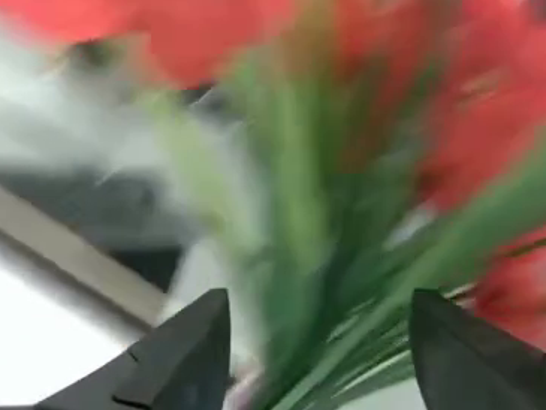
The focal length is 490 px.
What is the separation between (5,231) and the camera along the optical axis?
400mm

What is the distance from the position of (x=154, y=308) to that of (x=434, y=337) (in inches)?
12.95

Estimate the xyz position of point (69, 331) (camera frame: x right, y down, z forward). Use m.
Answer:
(-0.151, 0.094, 0.354)

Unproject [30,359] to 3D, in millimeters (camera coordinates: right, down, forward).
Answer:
(-165, 106, 323)

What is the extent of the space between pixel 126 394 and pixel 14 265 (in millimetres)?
378

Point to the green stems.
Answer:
[308, 259]

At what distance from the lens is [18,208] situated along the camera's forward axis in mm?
426

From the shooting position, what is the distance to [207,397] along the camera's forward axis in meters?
0.079

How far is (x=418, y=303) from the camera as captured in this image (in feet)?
0.319

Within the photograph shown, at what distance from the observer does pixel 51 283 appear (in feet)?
1.259

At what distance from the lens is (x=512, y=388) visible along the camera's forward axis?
0.064 m

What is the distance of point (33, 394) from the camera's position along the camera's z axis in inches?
11.95

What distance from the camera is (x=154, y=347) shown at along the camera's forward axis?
73 mm
